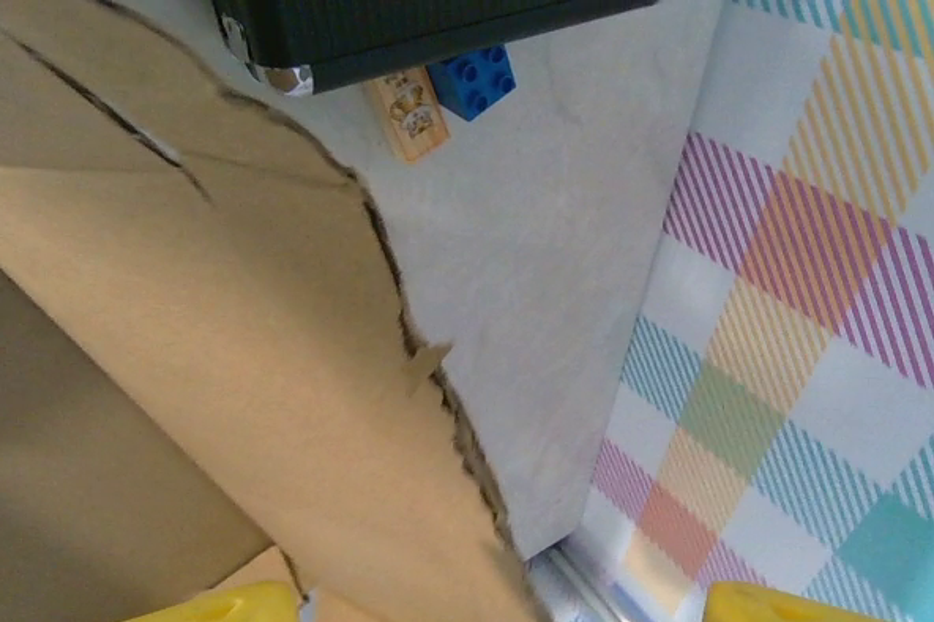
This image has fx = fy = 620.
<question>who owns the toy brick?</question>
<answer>Can't tell from a photo.</answer>
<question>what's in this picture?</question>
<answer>A torn piece of brown cardboard on a pale surface, with a blue toy brick, a small printed wooden piece, a dark object at the top, checked fabric or sheeting on the right, and yellow gripper tips at the bottom edge.</answer>
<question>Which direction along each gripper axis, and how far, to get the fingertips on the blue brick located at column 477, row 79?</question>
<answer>Left by 1 cm; up by 7 cm; forward by 25 cm</answer>
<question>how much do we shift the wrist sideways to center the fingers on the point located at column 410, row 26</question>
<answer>Left by 3 cm</answer>
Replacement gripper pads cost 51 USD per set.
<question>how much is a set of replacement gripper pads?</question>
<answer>A set costs 51 USD.</answer>
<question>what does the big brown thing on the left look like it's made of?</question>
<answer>It looks like cardboard.</answer>
